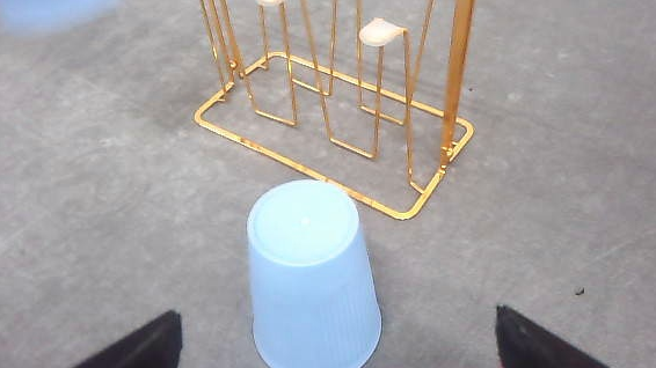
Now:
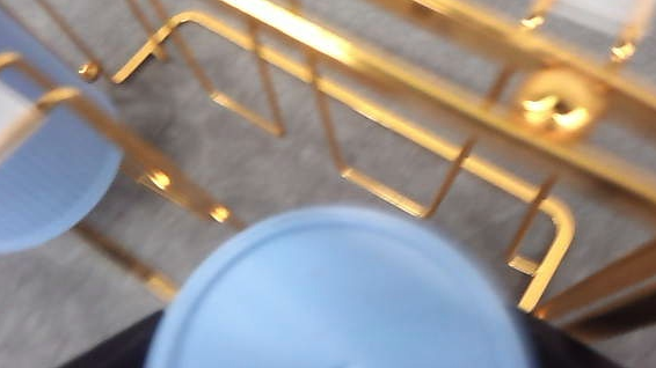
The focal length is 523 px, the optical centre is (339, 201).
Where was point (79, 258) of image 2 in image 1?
[223, 143]
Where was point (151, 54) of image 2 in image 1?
[257, 68]
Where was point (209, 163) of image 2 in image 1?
[290, 108]
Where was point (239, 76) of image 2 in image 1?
[304, 76]
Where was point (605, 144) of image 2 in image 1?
[487, 100]
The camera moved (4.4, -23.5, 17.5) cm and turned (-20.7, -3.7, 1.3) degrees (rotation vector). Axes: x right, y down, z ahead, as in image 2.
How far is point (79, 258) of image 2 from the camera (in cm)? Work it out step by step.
In image 1: (223, 143)
Lens distortion: small
Corrected for the turn = (223, 143) rotated by (20.7, 3.7, -1.3) degrees = (244, -61)
Shift in y = -61 - 258 = -319 px
Pixels from centre = -61 - 201 = -262 px
Depth = (focal length * move down - pixels from centre * move ahead) / shift = (523 * (-23.5) - (-262) * 17.5) / (-319) = (-12290.5 - (-4585)) / (-319) = -7705.5 / (-319) = 24.2 cm
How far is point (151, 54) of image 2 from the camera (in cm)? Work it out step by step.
In image 1: (257, 68)
Lens distortion: small
Corrected for the turn = (257, 68) rotated by (20.7, 3.7, -1.3) degrees = (274, -160)
Shift in y = -160 - 54 = -214 px
Pixels from centre = -160 - 201 = -361 px
Depth = (focal length * move down - pixels from centre * move ahead) / shift = (523 * (-23.5) - (-361) * 17.5) / (-214) = (-12290.5 - (-6317.5)) / (-214) = -5973 / (-214) = 27.9 cm
